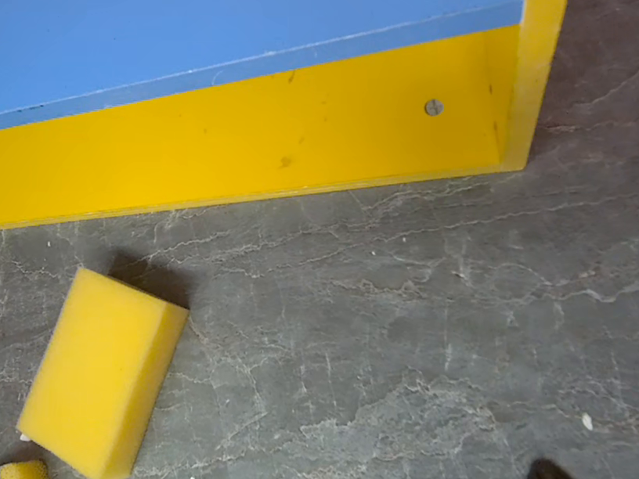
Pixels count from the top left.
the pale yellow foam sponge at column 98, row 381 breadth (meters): 0.073
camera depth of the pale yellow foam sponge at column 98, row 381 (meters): 0.306
